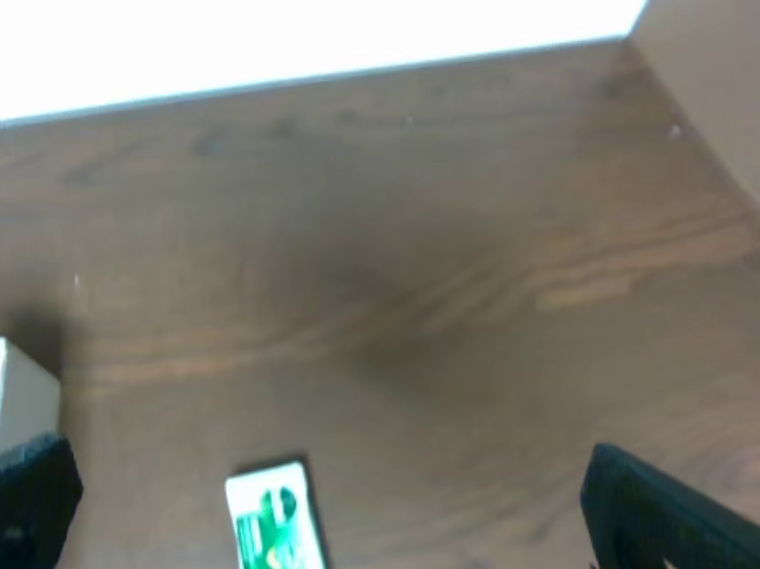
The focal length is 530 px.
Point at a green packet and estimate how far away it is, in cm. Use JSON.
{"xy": [267, 493], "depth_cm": 37.2}
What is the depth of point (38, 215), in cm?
52.4
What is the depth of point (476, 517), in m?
0.391
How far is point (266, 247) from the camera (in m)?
0.508
